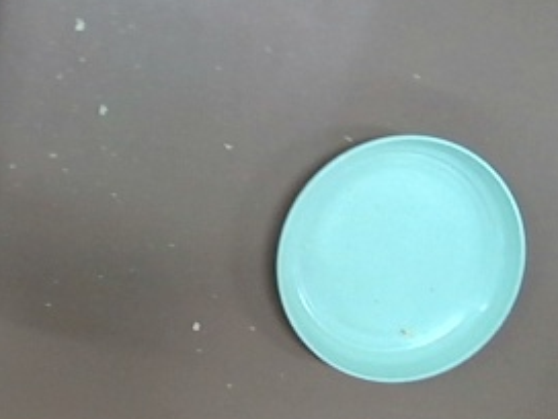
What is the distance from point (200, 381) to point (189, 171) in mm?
172

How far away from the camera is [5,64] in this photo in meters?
0.563

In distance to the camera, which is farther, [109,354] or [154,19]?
[109,354]

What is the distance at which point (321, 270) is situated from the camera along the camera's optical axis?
0.645 meters

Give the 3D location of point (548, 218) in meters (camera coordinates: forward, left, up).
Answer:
(0.689, -0.215, -0.006)

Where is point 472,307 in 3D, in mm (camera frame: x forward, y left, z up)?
(678, -152, -77)

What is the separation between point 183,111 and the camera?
601mm

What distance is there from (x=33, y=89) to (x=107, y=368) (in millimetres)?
229

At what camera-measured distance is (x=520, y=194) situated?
0.679 meters

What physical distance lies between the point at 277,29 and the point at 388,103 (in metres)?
0.106

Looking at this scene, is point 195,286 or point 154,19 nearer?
point 154,19

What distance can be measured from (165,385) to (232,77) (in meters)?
0.252

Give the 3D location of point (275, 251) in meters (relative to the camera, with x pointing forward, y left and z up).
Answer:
(0.642, 0.004, -0.033)

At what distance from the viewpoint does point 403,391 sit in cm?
69.3

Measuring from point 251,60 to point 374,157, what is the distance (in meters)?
0.121

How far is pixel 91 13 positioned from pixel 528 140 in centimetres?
36.0

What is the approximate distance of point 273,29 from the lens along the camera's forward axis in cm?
60.4

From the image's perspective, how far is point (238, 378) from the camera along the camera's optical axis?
0.658 meters

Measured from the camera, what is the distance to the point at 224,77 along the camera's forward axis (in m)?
0.603

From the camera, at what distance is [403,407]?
69.6 centimetres
